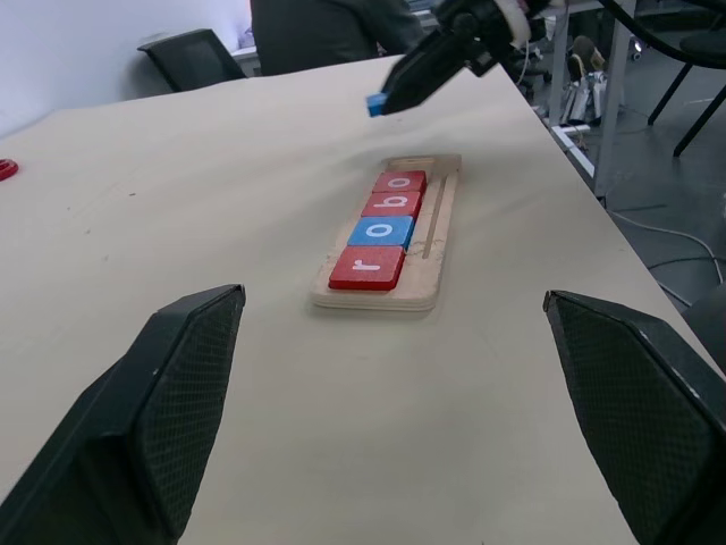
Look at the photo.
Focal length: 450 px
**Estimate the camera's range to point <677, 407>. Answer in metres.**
0.062 m

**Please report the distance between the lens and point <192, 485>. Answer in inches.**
2.8 in

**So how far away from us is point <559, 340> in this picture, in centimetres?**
9.6 cm

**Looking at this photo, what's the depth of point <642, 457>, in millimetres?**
68 mm

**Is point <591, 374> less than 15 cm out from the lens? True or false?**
true

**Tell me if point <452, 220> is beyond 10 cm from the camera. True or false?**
true

